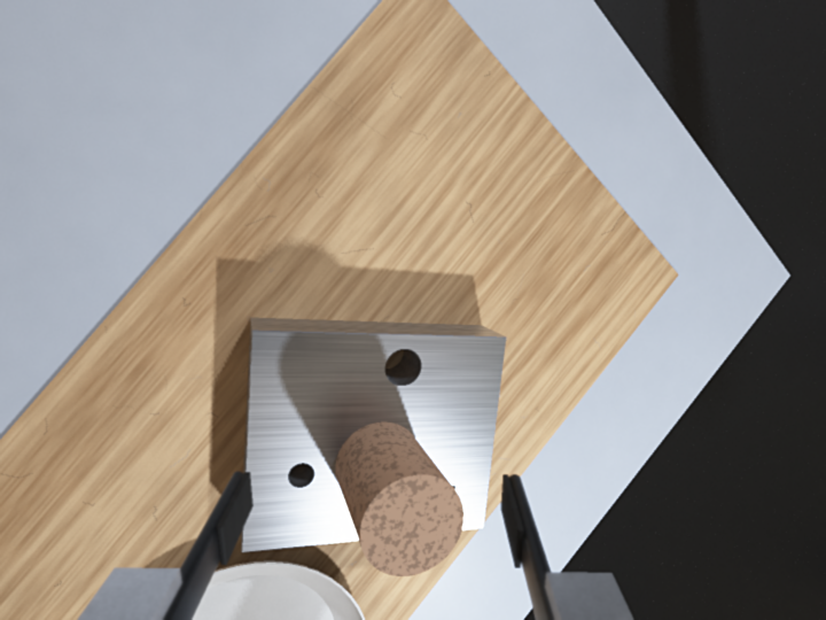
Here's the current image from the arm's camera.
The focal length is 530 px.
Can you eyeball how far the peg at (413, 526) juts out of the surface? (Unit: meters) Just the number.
0.065
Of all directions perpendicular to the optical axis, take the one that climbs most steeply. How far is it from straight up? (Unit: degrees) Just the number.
69
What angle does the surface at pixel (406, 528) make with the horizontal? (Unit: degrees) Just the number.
0
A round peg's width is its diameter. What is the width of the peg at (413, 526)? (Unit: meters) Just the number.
0.051
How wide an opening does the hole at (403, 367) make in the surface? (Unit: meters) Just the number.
0.022
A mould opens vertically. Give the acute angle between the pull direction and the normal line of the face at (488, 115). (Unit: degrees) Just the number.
0
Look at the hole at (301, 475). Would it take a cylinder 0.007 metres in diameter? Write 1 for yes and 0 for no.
1
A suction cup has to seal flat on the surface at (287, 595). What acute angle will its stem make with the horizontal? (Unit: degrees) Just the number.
90
